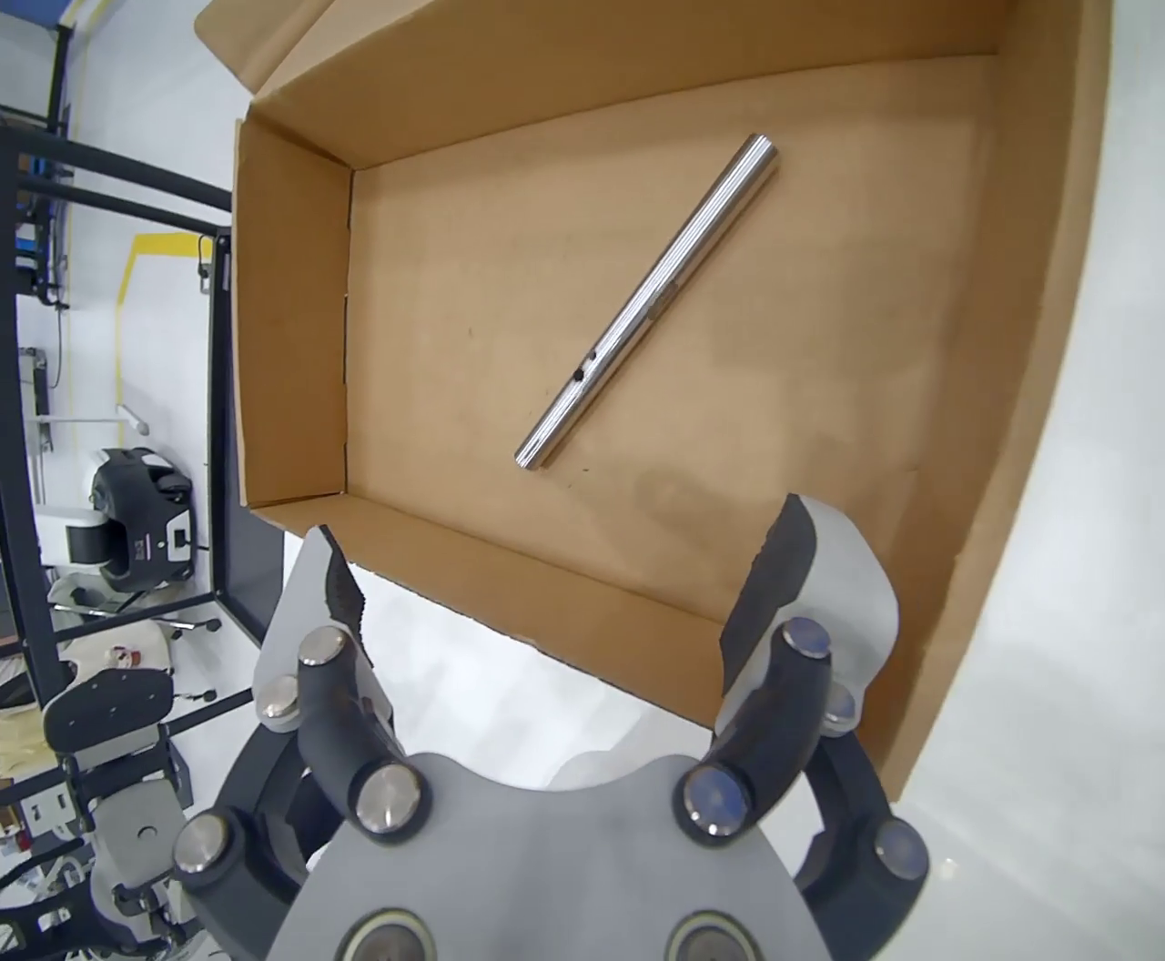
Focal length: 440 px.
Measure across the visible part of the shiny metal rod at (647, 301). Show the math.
Real size ≈ 16.4 cm
Opposite edges: (520, 466), (770, 142)
Size in pixels = √((770 − 520)² + (466 − 142)²) = 409 px
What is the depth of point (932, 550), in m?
0.111
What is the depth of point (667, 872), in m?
0.051
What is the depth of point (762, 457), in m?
0.170
